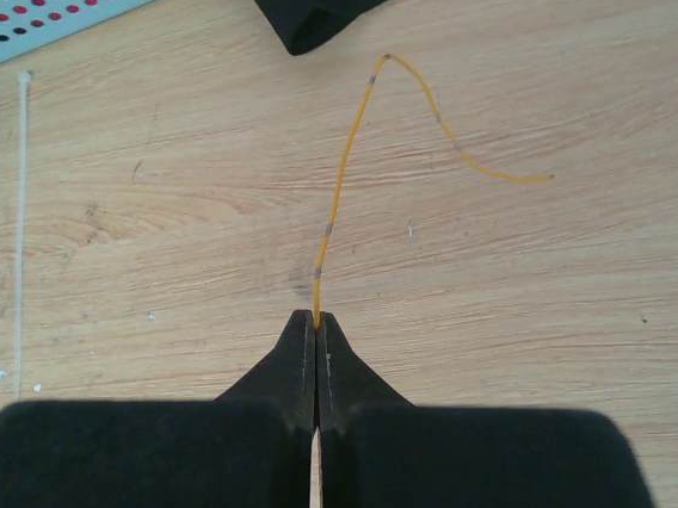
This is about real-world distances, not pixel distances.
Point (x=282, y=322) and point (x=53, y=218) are 189 mm apart.
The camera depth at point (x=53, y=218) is 327 mm.
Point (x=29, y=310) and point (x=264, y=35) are 254 mm apart.
